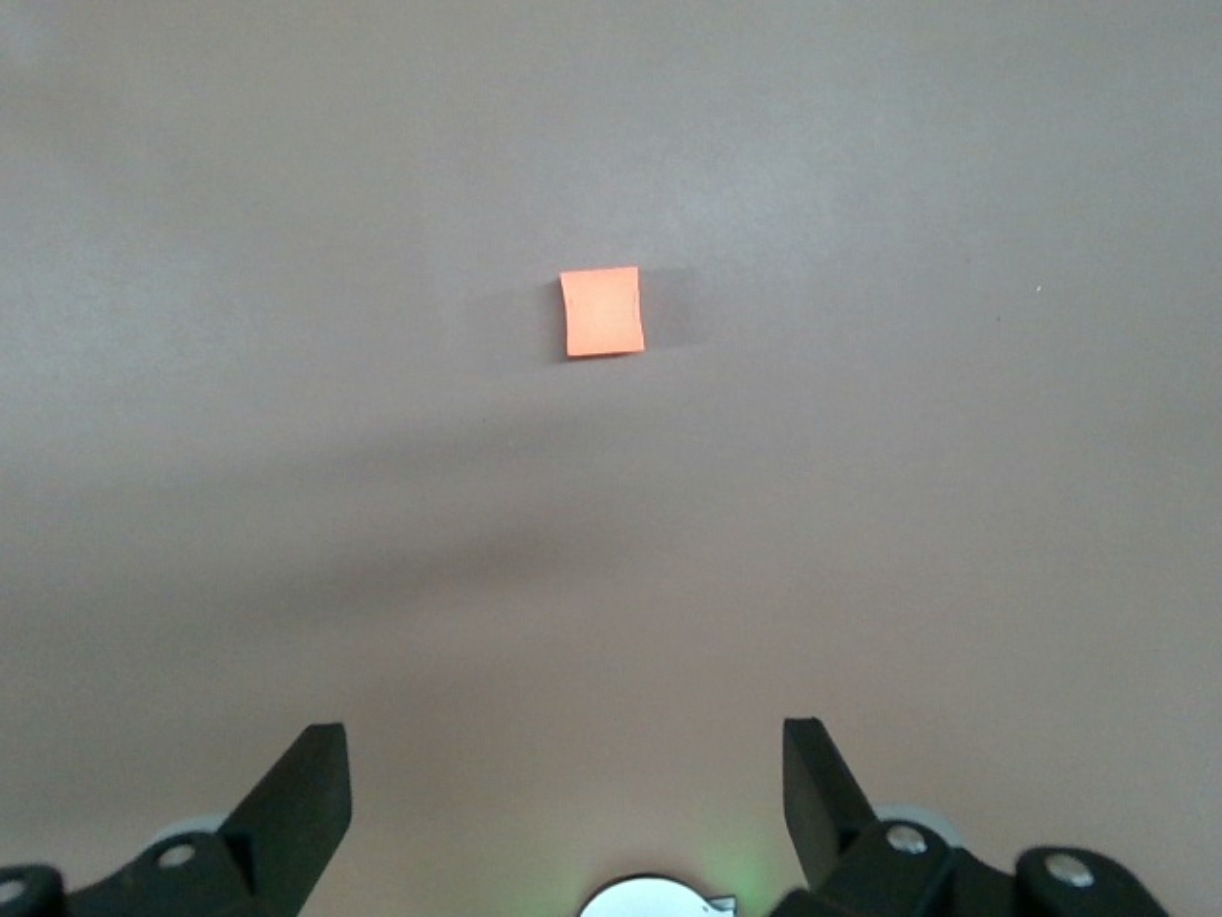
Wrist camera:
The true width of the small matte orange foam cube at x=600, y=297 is 6.0 cm.
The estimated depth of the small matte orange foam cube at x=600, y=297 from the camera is 59.6 cm.
